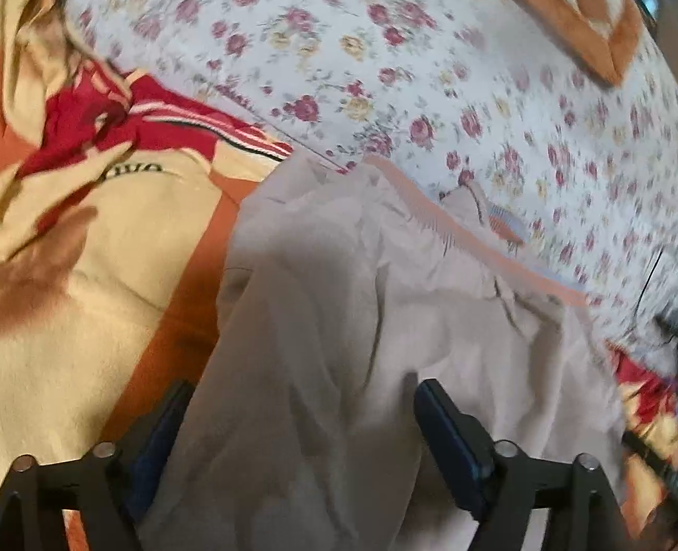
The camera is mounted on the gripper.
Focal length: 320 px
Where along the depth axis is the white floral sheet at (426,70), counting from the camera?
26.3 centimetres
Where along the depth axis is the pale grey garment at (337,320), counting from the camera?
12.6 centimetres
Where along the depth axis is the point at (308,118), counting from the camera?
27.0 centimetres
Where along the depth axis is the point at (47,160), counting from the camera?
15.0 centimetres
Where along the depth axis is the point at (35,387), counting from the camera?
7.9 centimetres
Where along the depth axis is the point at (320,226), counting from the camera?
16.1 centimetres
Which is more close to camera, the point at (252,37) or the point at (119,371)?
the point at (119,371)
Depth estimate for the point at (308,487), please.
8.0 centimetres
